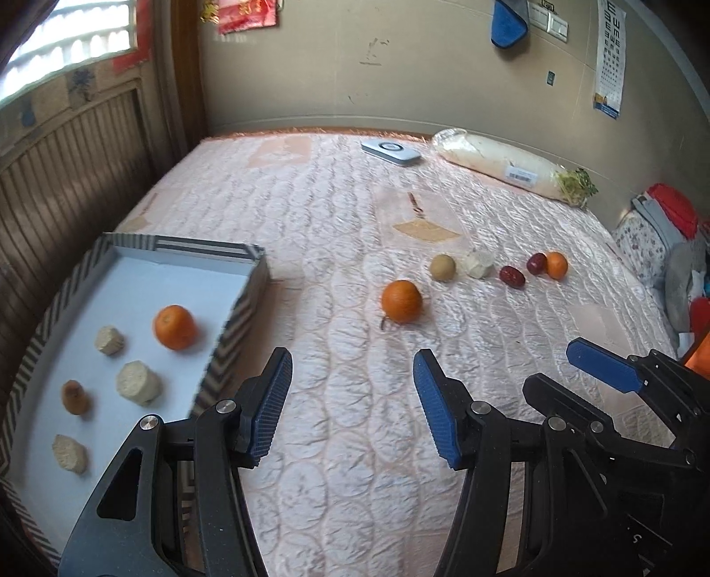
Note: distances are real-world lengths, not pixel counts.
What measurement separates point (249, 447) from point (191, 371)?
0.137 metres

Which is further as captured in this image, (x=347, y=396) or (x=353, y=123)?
(x=353, y=123)

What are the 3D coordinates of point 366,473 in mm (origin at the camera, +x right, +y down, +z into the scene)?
(9, 109, 136)

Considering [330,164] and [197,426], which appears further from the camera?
[330,164]

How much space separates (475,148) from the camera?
378 millimetres

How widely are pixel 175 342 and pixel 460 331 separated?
0.715 feet

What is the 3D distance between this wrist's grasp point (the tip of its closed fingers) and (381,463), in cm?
7.2

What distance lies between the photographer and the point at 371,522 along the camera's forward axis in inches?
4.54

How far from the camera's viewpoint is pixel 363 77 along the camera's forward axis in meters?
0.556

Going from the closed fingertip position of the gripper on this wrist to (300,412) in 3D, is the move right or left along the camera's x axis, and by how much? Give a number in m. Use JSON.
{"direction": "left", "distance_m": 0.032}

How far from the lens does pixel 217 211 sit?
0.990 ft

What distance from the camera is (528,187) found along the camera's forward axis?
15.06 inches

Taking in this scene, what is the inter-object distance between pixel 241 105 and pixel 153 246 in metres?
0.606

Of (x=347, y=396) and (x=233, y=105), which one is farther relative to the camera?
(x=233, y=105)

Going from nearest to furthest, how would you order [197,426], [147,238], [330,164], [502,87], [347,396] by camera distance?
[197,426] → [347,396] → [147,238] → [330,164] → [502,87]

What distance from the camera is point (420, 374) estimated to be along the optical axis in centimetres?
10.9

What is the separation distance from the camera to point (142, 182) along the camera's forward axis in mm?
448

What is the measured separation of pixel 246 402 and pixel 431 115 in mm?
808

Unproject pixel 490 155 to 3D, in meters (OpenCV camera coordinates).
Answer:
(0.232, -0.224, 0.373)

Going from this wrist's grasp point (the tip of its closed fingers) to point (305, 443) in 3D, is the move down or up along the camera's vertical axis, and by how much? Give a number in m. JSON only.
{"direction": "down", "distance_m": 0.058}

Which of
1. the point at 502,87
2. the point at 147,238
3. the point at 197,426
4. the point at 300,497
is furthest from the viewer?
the point at 502,87

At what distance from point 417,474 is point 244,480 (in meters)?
0.105

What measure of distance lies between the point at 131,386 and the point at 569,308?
402 millimetres

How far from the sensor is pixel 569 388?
16.9 centimetres

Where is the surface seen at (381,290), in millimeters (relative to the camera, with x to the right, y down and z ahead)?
(25, 0, 230)

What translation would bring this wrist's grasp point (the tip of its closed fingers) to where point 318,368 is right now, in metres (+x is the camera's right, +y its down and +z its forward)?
(-0.022, 0.019, 0.049)

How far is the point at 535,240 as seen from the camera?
30.1cm
